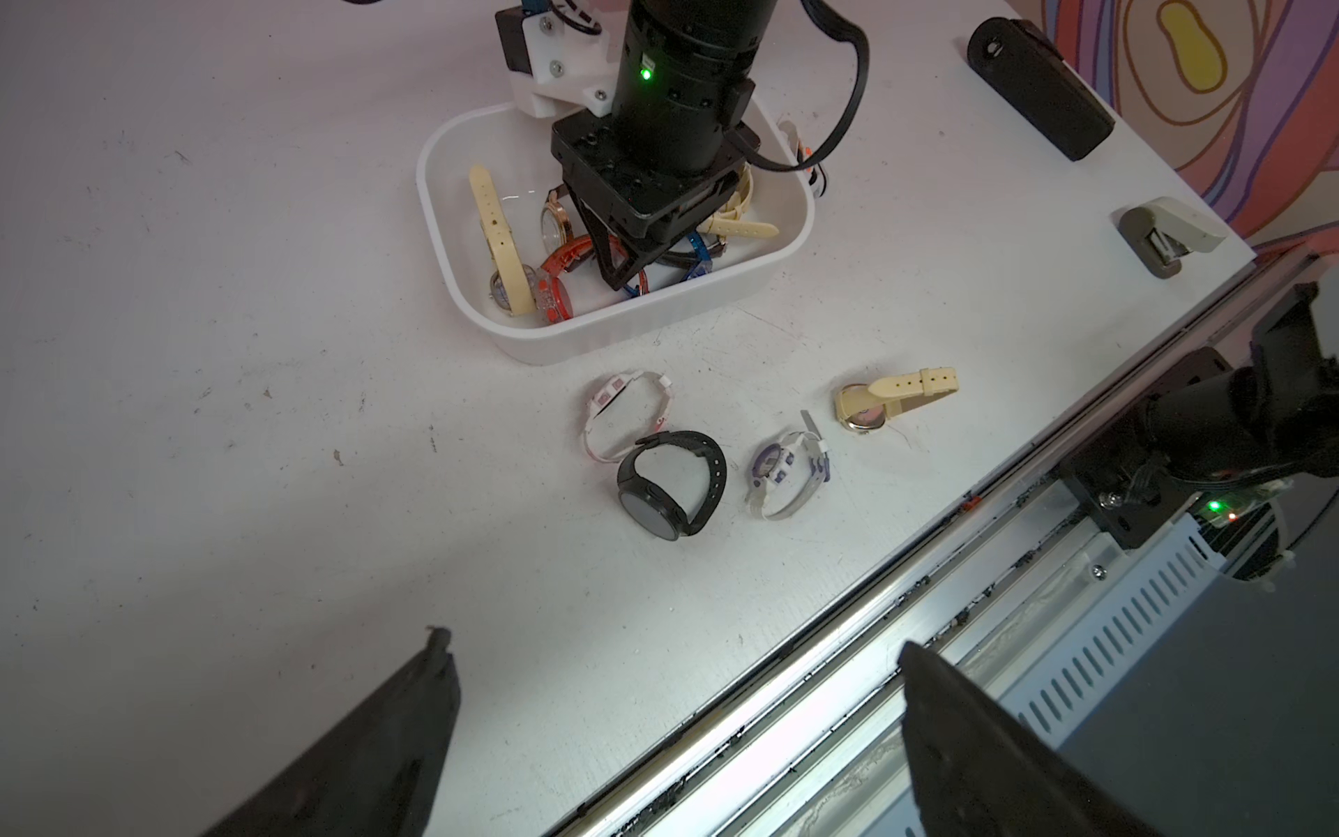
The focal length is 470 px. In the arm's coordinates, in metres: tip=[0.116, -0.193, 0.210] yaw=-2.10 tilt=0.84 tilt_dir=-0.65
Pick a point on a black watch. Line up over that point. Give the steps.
Black watch: pixel (644, 498)
Spot straight below the gripper: (625, 628)
Error right in the image ≈ 0.006 m
Error up in the image ≈ 0.066 m
Image right, in the arm's axes = (cos(yaw), sin(yaw)) = (cos(-2.10), sin(-2.10)) = (-0.505, -0.863)
Image up, in the arm's axes = (-sin(yaw), cos(yaw)) = (0.863, -0.505)
Move = error right × image right + error up × image up = 0.006 × (-0.505, -0.863) + 0.066 × (0.863, -0.505) = (0.054, -0.039) m
Goal = tip + move = (0.116, -0.193) + (0.054, -0.039) = (0.170, -0.232) m
Distance to move = √(0.054² + (-0.039)²) = 0.067 m
Lined up before the move (within 0.02 m)? 0.067 ≥ 0.02, so no
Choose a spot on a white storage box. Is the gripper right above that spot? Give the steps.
White storage box: pixel (495, 137)
Spot straight below the gripper: (625, 628)
Error right in the image ≈ -0.103 m
Error up in the image ≈ 0.292 m
Image right, in the arm's axes = (cos(yaw), sin(yaw)) = (cos(-2.10), sin(-2.10)) = (-0.505, -0.863)
Image up, in the arm's axes = (-sin(yaw), cos(yaw)) = (0.863, -0.505)
Move = error right × image right + error up × image up = -0.103 × (-0.505, -0.863) + 0.292 × (0.863, -0.505) = (0.304, -0.059) m
Goal = tip + move = (0.116, -0.193) + (0.304, -0.059) = (0.420, -0.252) m
Distance to move = √(0.304² + (-0.059)²) = 0.310 m
Lined up (within 0.02 m)? 0.310 ≥ 0.02, so no
